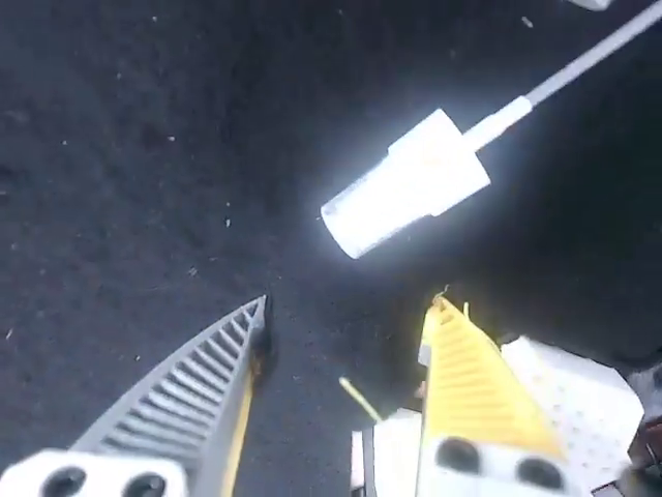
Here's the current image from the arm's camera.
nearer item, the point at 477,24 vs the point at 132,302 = The point at 477,24.
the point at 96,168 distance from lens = 5.7 inches.
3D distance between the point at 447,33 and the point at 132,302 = 5.3 inches.
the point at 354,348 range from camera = 7.0 inches.
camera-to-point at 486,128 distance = 5.4 inches.
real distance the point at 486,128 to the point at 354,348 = 3.6 inches.
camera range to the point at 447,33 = 5.1 inches.
